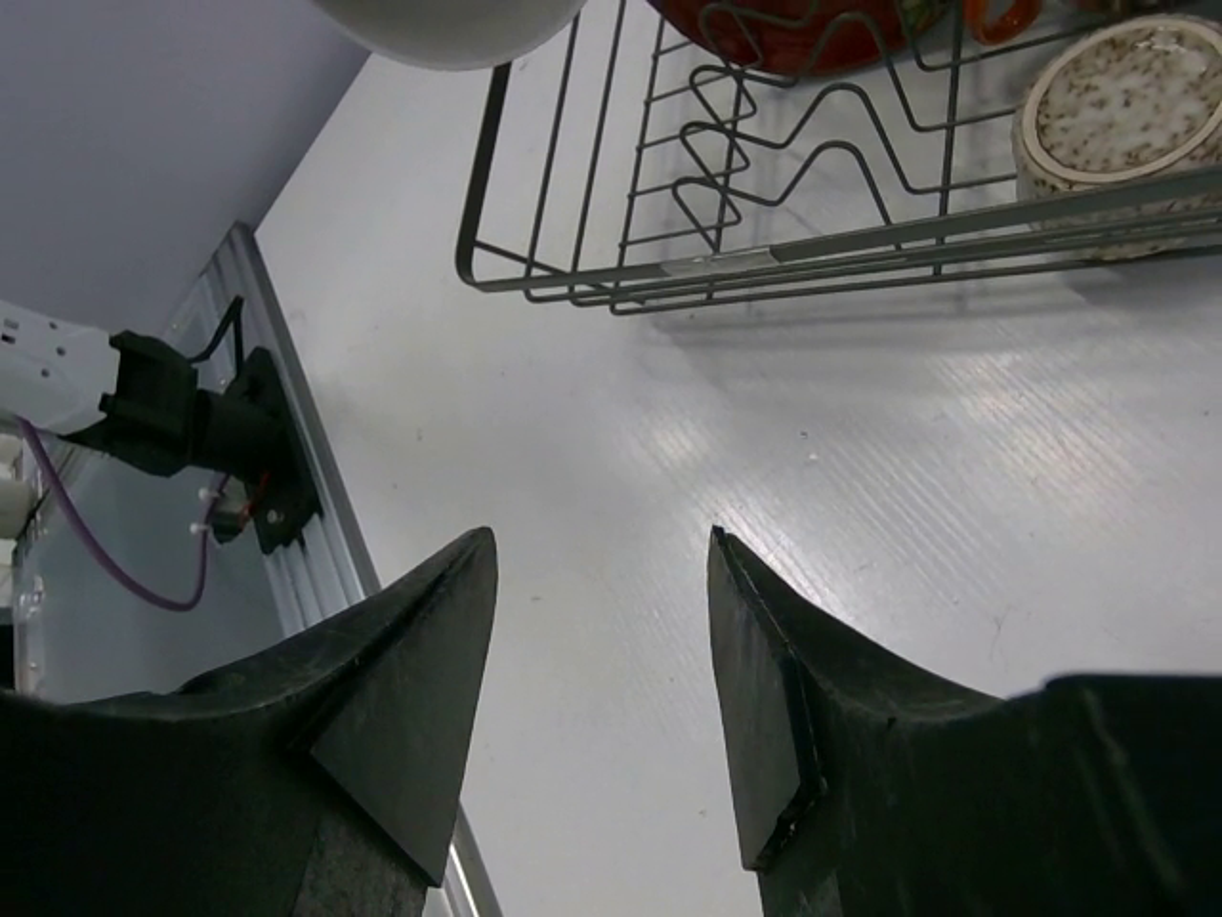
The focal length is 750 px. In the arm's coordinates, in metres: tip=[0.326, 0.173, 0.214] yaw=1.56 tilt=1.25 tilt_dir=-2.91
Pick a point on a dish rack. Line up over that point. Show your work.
Dish rack: at (749, 186)
Spot straight below the gripper: (907, 620)
Error right in the picture ≈ -0.056 m
Error up in the picture ≈ 0.228 m
Picture right, in the arm's axes = (cos(yaw), sin(yaw)) = (cos(1.56), sin(1.56)) = (0.011, 1.000)
Picture up, in the arm's axes = (-sin(yaw), cos(yaw)) = (-1.000, 0.011)
Move = error right × picture right + error up × picture up = -0.056 × (0.011, 1.000) + 0.228 × (-1.000, 0.011) = (-0.229, -0.053) m
New position = tip + move = (0.326, 0.173) + (-0.229, -0.053) = (0.097, 0.120) m
Length of the move = √((-0.229)² + (-0.053)²) = 0.235 m
Lined up before moving (within 0.02 m)? 0.235 ≥ 0.02, so no
